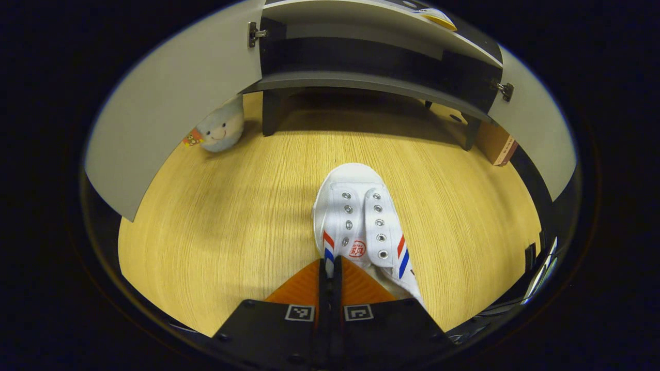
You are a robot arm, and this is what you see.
[request] Determine whether the light wood-grain floor seen at x=231, y=216 is positioned farther from the camera than the round pale plush toy seen at x=220, y=128.
[reply] Nope.
[request] Measure how far the light wood-grain floor seen at x=231, y=216 and the round pale plush toy seen at x=220, y=128 are from each other. A rough figure will do. Reply in plain English.
[reply] Between the light wood-grain floor seen at x=231, y=216 and the round pale plush toy seen at x=220, y=128, the distance is 17 cm.
[request] distance from camera to the grey shoe cabinet seen at x=361, y=84? A rough figure will do. Reply in plain English.
[reply] The camera depth at the grey shoe cabinet seen at x=361, y=84 is 20 cm.
[request] Which of pixel x=396, y=260 and pixel x=275, y=266 is at the front, depth-wise? Reply in plain English.
[reply] Of pixel x=396, y=260 and pixel x=275, y=266, the shallower in depth is pixel x=396, y=260.
[request] Quick one: pixel x=445, y=116 or pixel x=321, y=238, which is farther out from the camera? Reply in plain English.
[reply] From the camera's viewpoint, the farther of pixel x=321, y=238 and pixel x=445, y=116 is pixel x=445, y=116.
[request] camera to pixel x=289, y=234 distance pls
A rough figure will do. Reply in plain English.
[reply] From the lens, pixel x=289, y=234 is about 18 cm away.
[request] Identify whichever of pixel x=274, y=260 and pixel x=308, y=76 lies farther from the camera. Reply in plain English.
[reply] As for pixel x=274, y=260 and pixel x=308, y=76, the farther away is pixel x=308, y=76.
